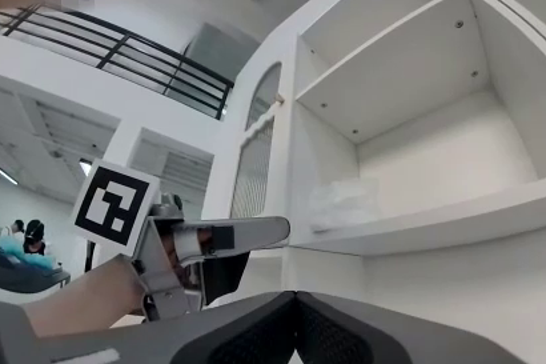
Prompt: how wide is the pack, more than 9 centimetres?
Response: nope

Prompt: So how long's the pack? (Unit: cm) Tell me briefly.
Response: The length of the pack is about 8.6 centimetres.

